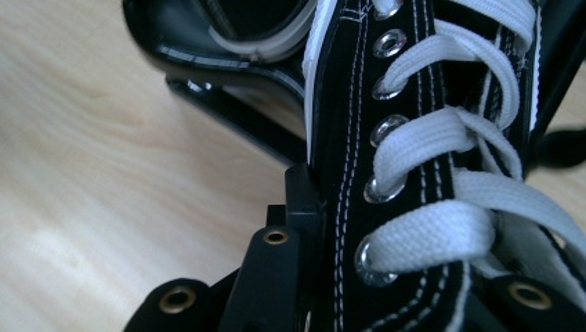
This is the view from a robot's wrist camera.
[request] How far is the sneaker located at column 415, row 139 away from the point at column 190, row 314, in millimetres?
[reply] 59 millimetres
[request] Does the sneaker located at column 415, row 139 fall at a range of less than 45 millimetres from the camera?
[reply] no
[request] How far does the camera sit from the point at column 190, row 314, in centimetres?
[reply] 5.5 centimetres
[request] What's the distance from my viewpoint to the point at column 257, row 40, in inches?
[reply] 6.0 inches
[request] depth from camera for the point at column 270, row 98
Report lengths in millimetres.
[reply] 305 millimetres
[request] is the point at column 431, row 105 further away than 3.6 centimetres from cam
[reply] yes
